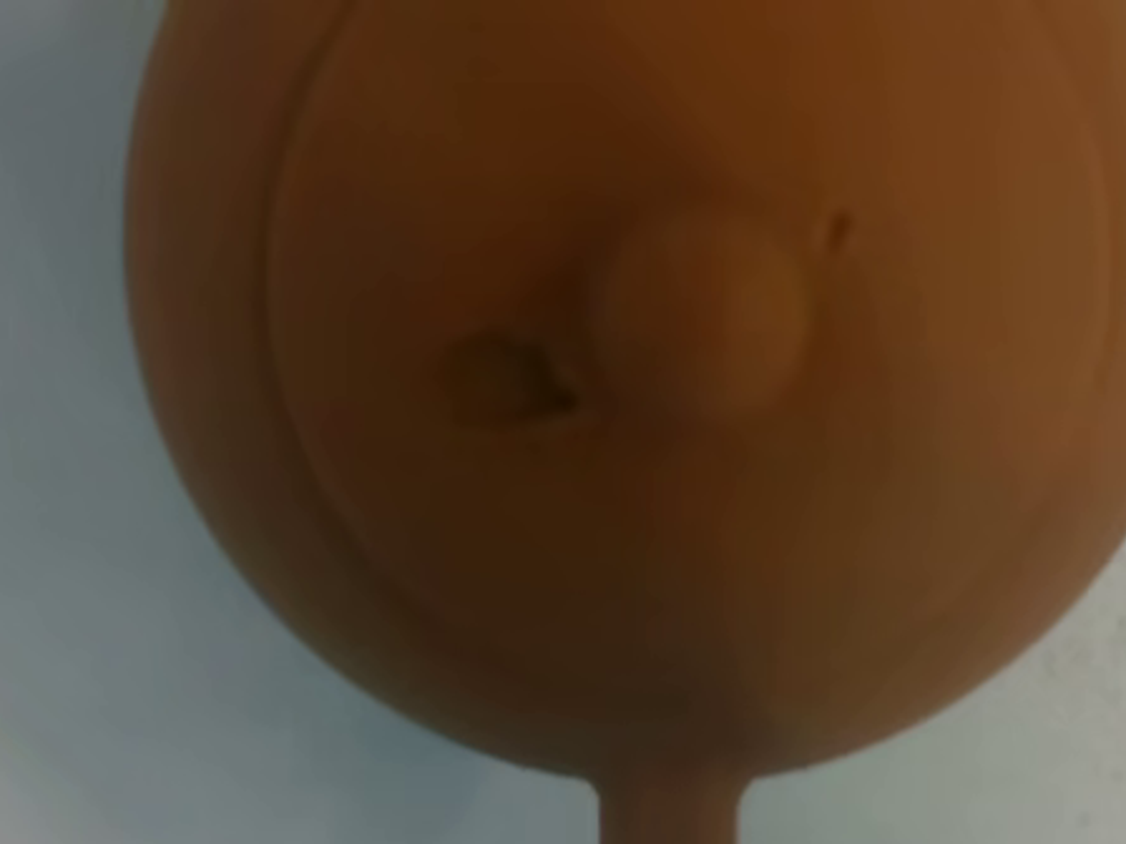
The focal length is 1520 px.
Not the length, the width: how wide is the small knob near (697, 295)?
Answer:
Approximately 1.5 cm
So how far is the brown teapot near (669, 383) from the small knob near (697, 295)?
Answer:
Approximately 0.6 cm
